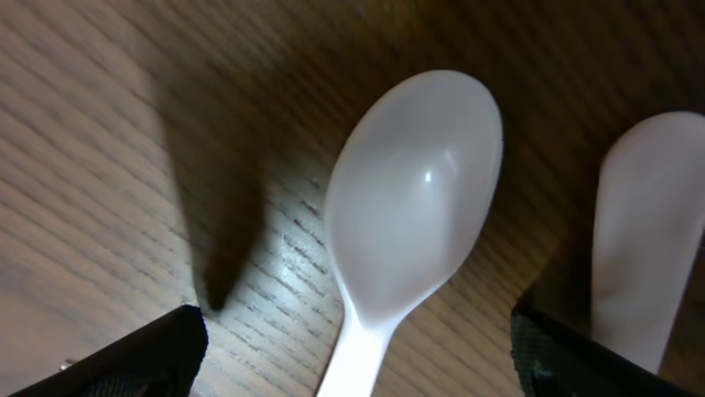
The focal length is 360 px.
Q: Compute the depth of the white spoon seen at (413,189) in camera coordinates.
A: 7.6 centimeters
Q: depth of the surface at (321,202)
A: 8.3 centimeters
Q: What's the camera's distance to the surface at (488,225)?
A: 8.4 centimeters
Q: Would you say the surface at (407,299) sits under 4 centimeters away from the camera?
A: no
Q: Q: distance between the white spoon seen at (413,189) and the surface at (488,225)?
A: 2.2 centimeters
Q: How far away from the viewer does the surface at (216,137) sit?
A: 7.8 centimeters
